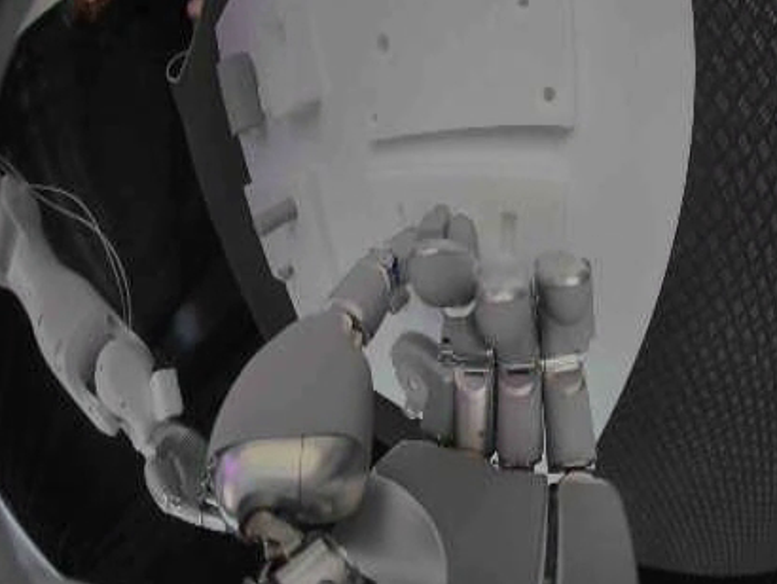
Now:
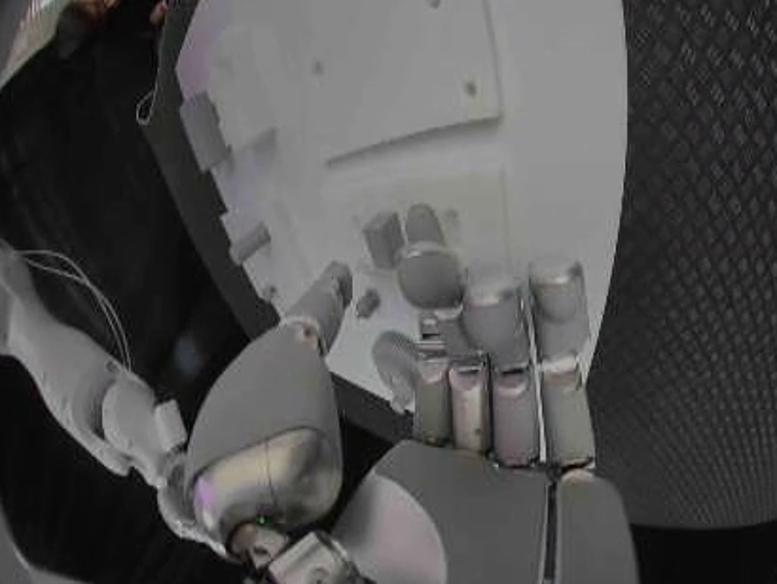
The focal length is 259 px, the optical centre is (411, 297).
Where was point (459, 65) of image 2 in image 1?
[538, 68]
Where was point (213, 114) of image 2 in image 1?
[252, 78]
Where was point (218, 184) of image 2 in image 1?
[246, 152]
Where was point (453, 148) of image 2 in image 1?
[518, 151]
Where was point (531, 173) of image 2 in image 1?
[593, 191]
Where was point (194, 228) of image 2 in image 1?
[212, 196]
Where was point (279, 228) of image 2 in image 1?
[309, 206]
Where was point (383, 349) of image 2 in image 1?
[402, 350]
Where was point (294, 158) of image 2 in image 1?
[338, 134]
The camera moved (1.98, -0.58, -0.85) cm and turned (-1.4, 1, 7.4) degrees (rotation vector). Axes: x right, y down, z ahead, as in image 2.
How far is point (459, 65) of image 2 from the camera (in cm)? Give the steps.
In image 1: (538, 68)
Lens distortion: too large to triangulate
Estimated depth ≈ 8.8 cm
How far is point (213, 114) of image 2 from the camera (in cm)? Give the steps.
In image 1: (252, 78)
Lens distortion: too large to triangulate
Estimated depth ≈ 17.7 cm
